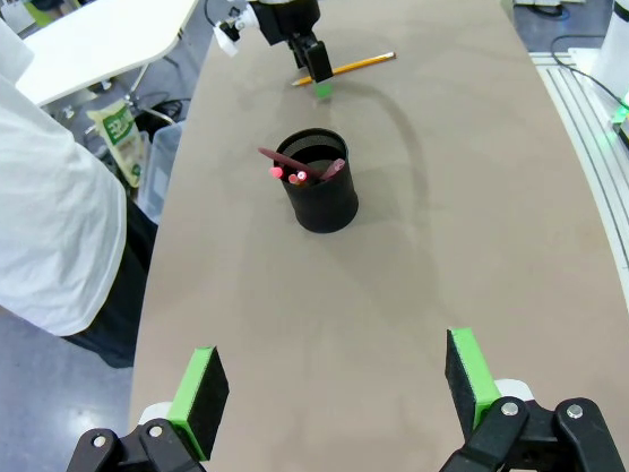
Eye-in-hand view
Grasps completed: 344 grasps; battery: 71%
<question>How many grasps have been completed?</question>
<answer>344 grasps</answer>
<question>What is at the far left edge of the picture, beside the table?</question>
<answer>It is a person in a white top and dark trousers.</answer>
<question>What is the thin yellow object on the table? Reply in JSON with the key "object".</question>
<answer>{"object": "pencil"}</answer>
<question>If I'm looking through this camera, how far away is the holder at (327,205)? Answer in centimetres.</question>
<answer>Roughly 45.7 cm</answer>
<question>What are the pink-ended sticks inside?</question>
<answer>a black cup</answer>
